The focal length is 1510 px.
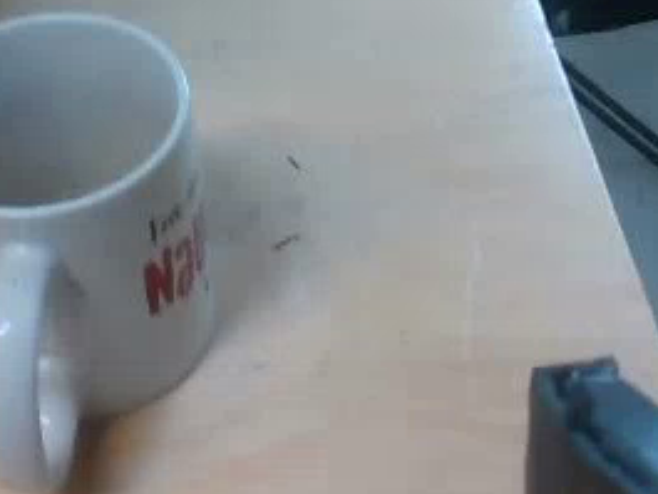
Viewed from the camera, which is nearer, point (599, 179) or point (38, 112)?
point (38, 112)

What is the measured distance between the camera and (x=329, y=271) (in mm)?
497

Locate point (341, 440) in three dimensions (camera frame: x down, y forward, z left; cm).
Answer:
(5.7, 45.4, -0.3)

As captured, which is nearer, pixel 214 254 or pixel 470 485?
pixel 470 485

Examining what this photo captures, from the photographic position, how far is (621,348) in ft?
1.55

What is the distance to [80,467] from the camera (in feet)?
1.47

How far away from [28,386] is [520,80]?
0.801 feet

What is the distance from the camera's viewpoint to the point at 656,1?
5.489 feet

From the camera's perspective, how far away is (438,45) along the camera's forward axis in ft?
1.87

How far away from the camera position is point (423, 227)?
50.9 centimetres

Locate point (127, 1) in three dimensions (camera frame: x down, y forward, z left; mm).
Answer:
(-98, 595, 80)

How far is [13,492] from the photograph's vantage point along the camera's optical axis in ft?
1.46

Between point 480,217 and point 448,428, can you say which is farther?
point 480,217

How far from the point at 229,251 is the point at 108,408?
0.245 ft

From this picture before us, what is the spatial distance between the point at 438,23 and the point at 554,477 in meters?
0.48

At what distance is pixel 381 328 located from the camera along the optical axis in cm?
48.1

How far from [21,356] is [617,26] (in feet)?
4.56
